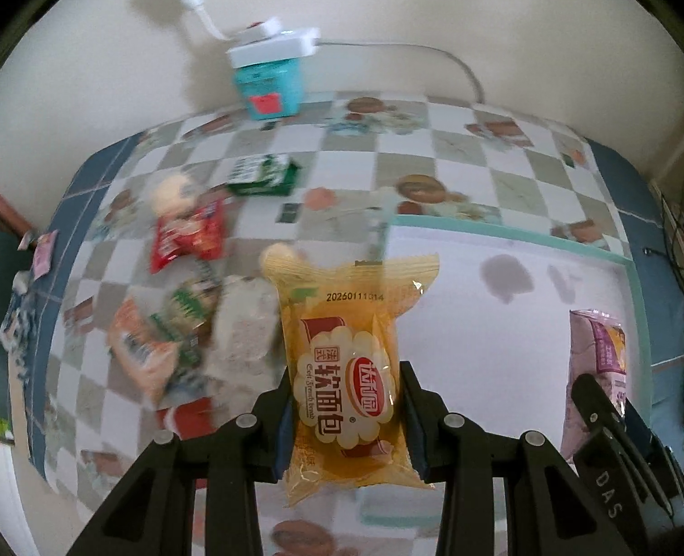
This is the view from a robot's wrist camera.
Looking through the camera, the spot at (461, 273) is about 22.0 centimeters away.
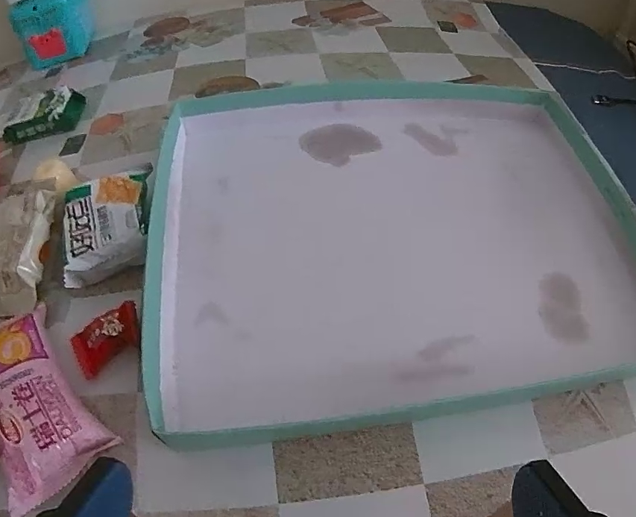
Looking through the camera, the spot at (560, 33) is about 47.8 centimeters away.
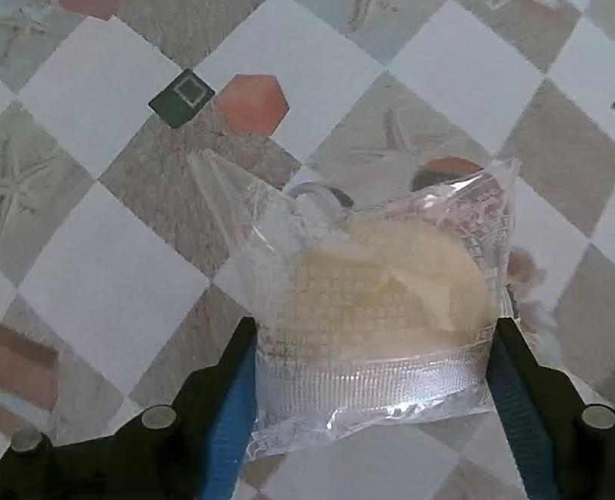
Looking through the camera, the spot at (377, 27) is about 20.3 centimeters away.
